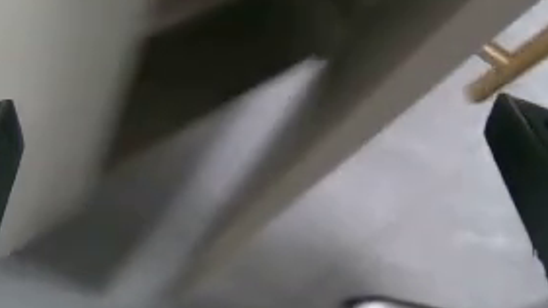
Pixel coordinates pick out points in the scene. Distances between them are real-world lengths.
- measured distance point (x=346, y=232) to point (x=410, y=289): 12.7 cm
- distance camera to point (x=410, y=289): 94.1 cm
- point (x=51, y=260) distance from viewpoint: 73.7 cm
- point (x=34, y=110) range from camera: 35.7 cm
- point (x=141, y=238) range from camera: 78.9 cm
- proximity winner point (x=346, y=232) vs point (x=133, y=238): point (x=133, y=238)
